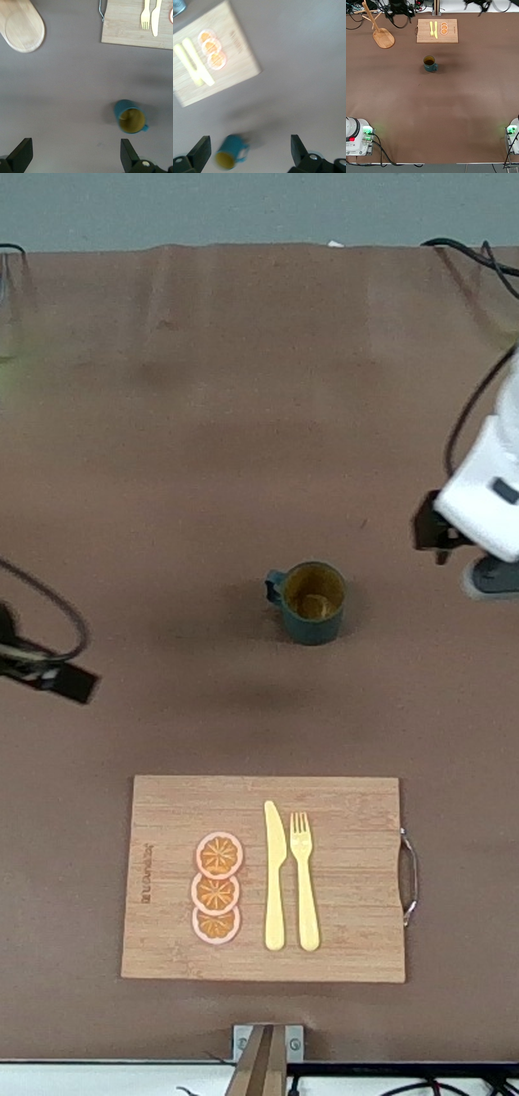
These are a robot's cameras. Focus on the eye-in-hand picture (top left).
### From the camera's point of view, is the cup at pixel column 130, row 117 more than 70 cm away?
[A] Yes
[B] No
B

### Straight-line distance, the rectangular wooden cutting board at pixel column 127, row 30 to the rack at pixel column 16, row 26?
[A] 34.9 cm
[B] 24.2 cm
A

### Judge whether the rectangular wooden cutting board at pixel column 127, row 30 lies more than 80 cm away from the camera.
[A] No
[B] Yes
A

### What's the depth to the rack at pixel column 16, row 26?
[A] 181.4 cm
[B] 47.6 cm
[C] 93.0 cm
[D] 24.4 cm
B

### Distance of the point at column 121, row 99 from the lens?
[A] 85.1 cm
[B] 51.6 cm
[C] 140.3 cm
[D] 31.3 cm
B

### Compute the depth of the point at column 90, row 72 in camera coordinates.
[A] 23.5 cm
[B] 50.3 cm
B

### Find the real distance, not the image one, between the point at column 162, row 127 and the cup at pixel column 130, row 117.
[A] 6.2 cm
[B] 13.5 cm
B

